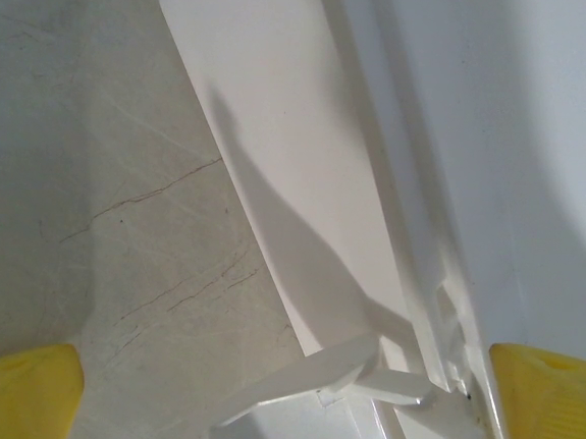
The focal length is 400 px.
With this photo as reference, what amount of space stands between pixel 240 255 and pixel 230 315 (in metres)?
0.019

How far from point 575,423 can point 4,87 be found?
0.128 metres

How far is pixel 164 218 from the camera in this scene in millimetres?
108

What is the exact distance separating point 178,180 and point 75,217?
0.028 m

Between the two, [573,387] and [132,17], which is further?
[132,17]

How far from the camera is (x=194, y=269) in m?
0.114

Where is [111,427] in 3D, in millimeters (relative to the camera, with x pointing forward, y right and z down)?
(103, -48, 55)

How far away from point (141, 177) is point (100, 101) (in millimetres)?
21

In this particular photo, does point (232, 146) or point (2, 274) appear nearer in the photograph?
point (2, 274)

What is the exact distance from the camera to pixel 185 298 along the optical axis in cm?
11.3

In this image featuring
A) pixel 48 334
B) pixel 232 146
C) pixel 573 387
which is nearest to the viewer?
pixel 573 387

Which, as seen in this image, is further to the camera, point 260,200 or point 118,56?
point 260,200

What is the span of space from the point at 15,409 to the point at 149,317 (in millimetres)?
39

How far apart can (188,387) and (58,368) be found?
1.63 inches

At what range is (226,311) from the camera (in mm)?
121

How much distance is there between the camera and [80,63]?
0.093 meters

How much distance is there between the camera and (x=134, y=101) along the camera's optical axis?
0.101 meters

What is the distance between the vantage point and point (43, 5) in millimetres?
88

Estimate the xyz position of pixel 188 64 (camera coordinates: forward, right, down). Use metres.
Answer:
(0.109, -0.029, -0.043)

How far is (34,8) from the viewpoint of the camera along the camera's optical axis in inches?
3.42

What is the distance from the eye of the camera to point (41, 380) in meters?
0.077

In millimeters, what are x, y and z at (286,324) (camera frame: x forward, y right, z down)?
(134, -2, 35)

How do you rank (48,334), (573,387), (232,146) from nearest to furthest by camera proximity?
(573,387) → (48,334) → (232,146)
